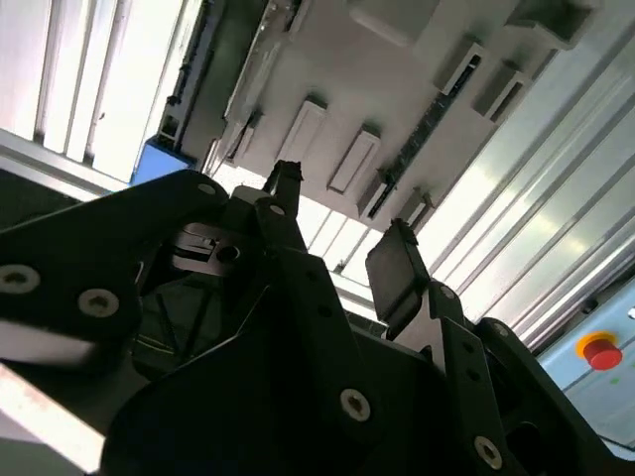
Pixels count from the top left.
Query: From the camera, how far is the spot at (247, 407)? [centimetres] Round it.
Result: 6
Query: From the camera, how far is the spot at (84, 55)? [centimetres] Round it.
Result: 28
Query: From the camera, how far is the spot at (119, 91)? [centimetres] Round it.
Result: 30
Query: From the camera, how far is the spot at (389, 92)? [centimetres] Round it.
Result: 29
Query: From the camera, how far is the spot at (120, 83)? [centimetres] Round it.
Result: 29
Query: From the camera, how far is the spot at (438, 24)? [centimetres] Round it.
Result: 26
